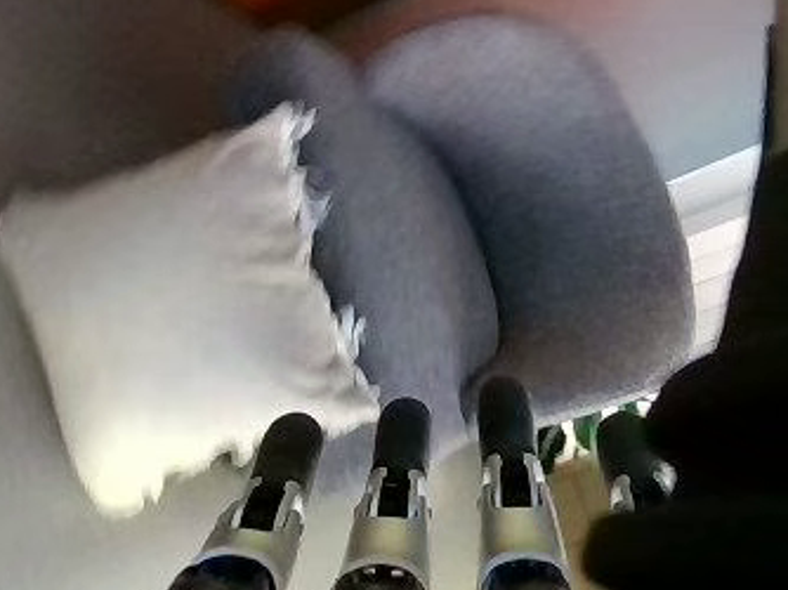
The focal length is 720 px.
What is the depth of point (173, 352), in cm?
82.2
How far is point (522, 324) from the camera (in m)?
1.365
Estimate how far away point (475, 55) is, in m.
1.214
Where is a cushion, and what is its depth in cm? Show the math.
Pixel: (168, 305)
Edge pixels: (43, 366), (318, 274)
Apparent span = √((318 - 43)² + (366 - 274)²) = 290 px
True span ≈ 34.8 cm
Depth = focal length · true span / apparent span = 720 · 34.8 / 290 = 86.4 cm
